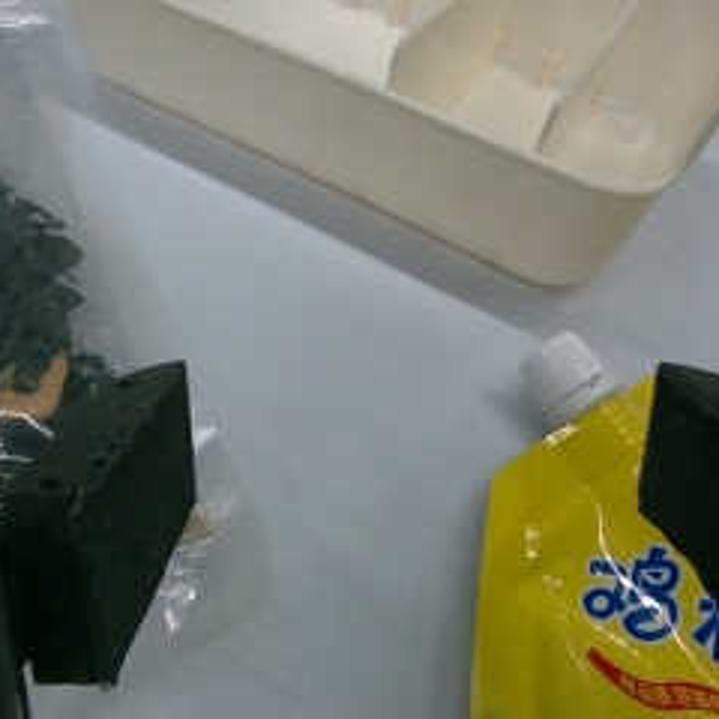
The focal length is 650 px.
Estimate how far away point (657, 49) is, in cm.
25.9
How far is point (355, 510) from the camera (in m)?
0.16
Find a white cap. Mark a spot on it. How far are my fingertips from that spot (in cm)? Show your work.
Where the fingertips would meet: at (412, 396), depth ≈ 11.2 cm
White cap: at (561, 369), depth ≈ 17.1 cm
Ahead = object depth − fingertip depth = 17.1 − 11.2 = 5.9 cm
Right of the fingertips ≈ 4.4 cm
Down from the fingertips ≈ -0.3 cm
Total distance = √(ahead² + right² + down²) = √(5.9² + 4.4² + (-0.3)²) = 7.4 cm
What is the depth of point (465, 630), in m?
0.15
